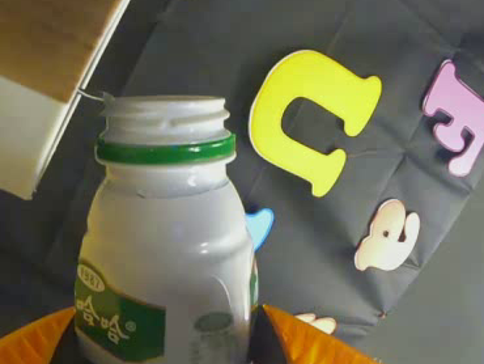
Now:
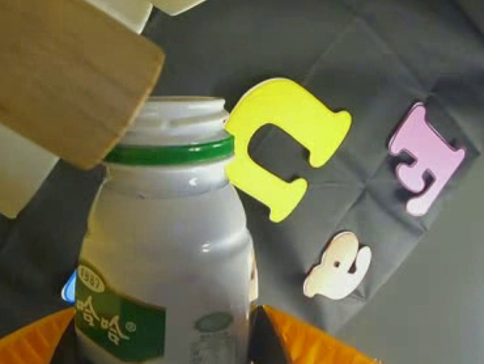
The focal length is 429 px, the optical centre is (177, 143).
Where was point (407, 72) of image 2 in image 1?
[430, 31]
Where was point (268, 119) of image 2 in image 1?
[298, 93]
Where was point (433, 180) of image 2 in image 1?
[472, 137]
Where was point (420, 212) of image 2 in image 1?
[463, 172]
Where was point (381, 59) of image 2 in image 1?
[402, 20]
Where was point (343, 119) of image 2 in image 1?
[373, 85]
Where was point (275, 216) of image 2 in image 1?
[317, 191]
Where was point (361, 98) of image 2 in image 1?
[388, 62]
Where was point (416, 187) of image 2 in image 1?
[456, 147]
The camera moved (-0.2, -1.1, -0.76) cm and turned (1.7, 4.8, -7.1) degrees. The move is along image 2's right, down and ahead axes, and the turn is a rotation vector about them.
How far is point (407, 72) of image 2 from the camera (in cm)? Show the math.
Match in image 1: (430, 31)
Lens distortion: too large to triangulate
Depth by eye ≈ 123.6 cm
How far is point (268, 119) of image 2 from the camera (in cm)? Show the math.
Match in image 1: (298, 93)
Lens distortion: too large to triangulate
Depth by eye ≈ 109.7 cm
